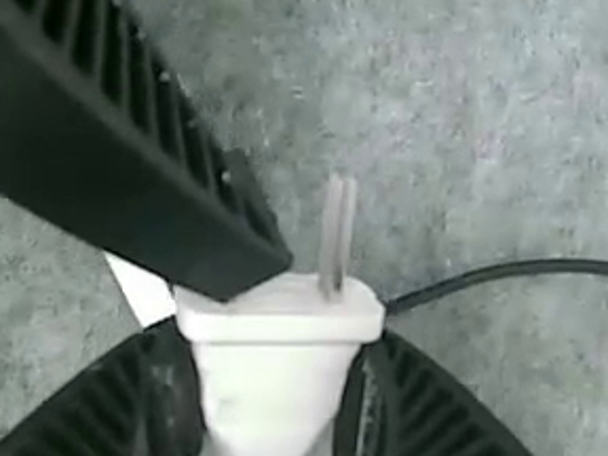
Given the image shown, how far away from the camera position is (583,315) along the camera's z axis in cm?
24.5

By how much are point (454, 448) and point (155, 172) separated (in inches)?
1.74

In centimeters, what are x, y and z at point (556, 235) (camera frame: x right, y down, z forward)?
(6.4, 0.2, 23.9)

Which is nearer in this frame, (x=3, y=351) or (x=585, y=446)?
(x=3, y=351)

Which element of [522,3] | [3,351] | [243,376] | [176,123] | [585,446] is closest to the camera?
[176,123]

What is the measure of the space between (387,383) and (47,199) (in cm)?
4.7

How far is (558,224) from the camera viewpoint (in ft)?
0.78

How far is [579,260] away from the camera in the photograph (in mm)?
239

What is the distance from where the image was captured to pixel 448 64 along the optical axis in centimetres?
22.5

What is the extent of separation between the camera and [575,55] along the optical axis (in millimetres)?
234

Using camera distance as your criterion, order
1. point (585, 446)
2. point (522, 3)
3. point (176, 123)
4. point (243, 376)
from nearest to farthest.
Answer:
point (176, 123) → point (243, 376) → point (522, 3) → point (585, 446)

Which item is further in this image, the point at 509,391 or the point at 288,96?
the point at 509,391

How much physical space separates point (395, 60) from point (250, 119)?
0.04 meters

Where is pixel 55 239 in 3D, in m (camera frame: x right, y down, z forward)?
(-0.053, 0.002, 0.207)

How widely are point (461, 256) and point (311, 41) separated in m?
0.06

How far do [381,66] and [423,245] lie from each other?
4.5 cm

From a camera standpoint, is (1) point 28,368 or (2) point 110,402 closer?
(2) point 110,402

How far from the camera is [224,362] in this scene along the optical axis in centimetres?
12.1

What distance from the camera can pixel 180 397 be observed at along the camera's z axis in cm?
11.9

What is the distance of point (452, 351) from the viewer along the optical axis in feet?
0.78

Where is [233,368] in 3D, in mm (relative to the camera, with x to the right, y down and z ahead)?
(-9, 18, 122)

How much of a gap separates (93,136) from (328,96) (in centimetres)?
13.2

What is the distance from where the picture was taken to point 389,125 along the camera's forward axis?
0.732 feet
